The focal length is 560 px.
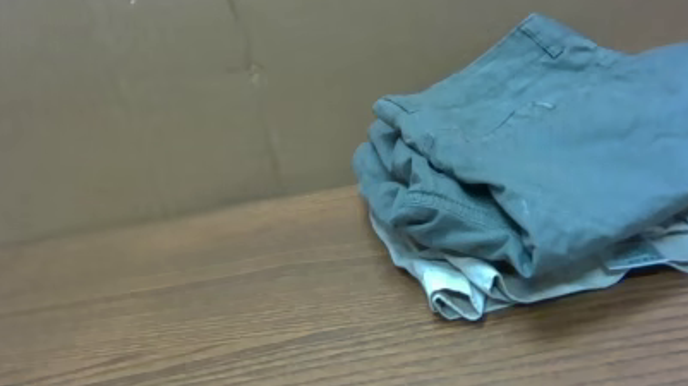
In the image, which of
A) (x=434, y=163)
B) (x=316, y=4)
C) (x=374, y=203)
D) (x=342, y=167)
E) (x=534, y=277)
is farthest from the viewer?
(x=342, y=167)

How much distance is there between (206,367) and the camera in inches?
15.47

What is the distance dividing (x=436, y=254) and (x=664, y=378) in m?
0.155

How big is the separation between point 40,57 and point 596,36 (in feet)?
1.930

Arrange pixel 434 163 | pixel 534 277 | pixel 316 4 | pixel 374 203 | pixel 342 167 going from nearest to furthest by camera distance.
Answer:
pixel 534 277, pixel 434 163, pixel 374 203, pixel 316 4, pixel 342 167

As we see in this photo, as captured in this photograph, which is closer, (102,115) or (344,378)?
(344,378)

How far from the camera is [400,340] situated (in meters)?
0.387

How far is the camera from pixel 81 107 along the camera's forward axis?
23.88 inches

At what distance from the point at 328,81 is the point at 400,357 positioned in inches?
13.22

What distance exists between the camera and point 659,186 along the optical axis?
368 mm

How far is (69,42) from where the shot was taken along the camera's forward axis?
577 millimetres

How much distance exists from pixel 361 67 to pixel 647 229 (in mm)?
335

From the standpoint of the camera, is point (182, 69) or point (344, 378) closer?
point (344, 378)

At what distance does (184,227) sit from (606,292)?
428 mm

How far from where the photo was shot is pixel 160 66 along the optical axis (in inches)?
23.34

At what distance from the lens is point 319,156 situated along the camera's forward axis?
64.4cm

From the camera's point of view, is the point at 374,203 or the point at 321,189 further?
the point at 321,189

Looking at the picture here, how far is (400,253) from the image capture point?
460 millimetres

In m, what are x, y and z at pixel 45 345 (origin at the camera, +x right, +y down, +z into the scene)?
(-0.259, 0.133, 0.454)

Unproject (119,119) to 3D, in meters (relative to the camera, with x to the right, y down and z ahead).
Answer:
(-0.256, -0.084, 0.614)

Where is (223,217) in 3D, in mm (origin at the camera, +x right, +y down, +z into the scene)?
(-139, 28, 632)

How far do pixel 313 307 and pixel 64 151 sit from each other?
385 mm

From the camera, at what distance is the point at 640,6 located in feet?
1.940
